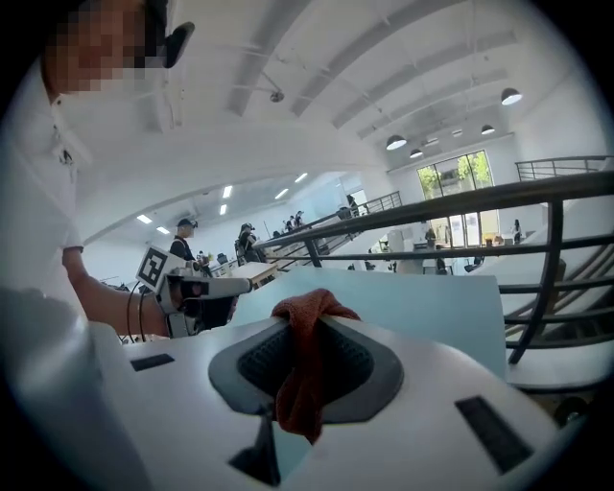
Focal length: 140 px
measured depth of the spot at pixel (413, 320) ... 0.3m.
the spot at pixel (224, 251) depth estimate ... 5.7m.
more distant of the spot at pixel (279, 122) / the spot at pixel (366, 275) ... The spot at pixel (279, 122).
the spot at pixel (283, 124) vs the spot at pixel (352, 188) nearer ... The spot at pixel (283, 124).
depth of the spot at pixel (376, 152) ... 5.3m.
